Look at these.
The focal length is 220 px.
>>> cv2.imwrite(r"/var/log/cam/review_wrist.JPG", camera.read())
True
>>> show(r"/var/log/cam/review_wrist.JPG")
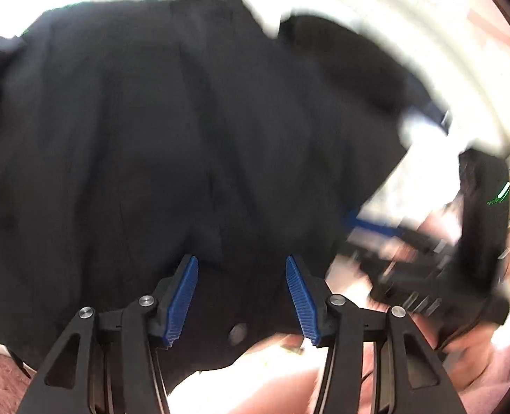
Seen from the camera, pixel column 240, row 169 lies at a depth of 169 millimeters.
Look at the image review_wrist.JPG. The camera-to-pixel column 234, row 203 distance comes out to 169 millimeters.
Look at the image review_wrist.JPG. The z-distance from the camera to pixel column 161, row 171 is 141 millimeters.
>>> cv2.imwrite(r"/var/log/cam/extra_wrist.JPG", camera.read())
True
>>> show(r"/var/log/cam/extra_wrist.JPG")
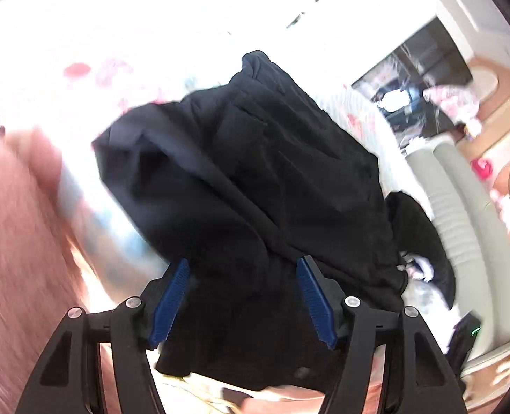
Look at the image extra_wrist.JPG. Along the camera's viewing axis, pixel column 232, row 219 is 164 millimeters out.
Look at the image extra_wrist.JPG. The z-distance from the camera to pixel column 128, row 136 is 140 millimeters.
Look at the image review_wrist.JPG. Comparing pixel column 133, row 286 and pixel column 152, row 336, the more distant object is pixel column 133, row 286.
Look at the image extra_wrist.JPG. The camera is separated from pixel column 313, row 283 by 88 millimeters.
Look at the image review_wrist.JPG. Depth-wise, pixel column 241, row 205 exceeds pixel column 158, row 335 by 105 millimeters.
